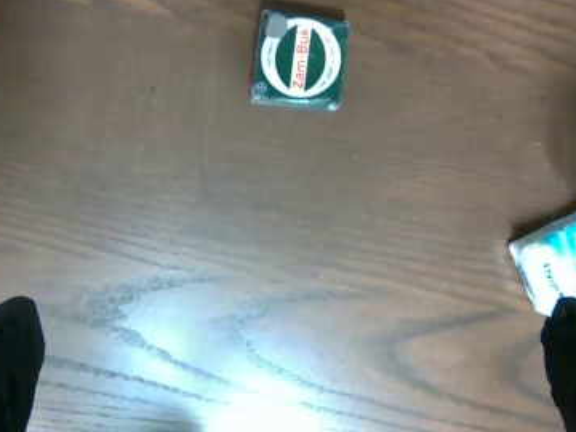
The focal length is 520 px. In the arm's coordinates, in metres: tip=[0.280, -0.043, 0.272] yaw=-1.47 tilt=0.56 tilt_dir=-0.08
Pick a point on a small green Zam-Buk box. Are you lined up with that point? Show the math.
Small green Zam-Buk box: at (304, 40)
Where the gripper would land: (243, 228)
Offset right in the image ≈ 0.038 m
Offset up in the image ≈ 0.132 m
Image right, in the arm's axes = (cos(yaw), sin(yaw)) = (cos(-1.47), sin(-1.47)) = (0.101, -0.995)
Image up, in the arm's axes = (-sin(yaw), cos(yaw)) = (0.995, 0.101)
Move = offset right · image right + offset up · image up = 0.038 · (0.101, -0.995) + 0.132 · (0.995, 0.101) = (0.135, -0.024) m
Target = tip + move = (0.280, -0.043) + (0.135, -0.024) = (0.415, -0.067) m
Distance to move = √(0.135² + (-0.024)²) = 0.137 m
Lined up (within 0.02 m)? 0.137 ≥ 0.02, so no
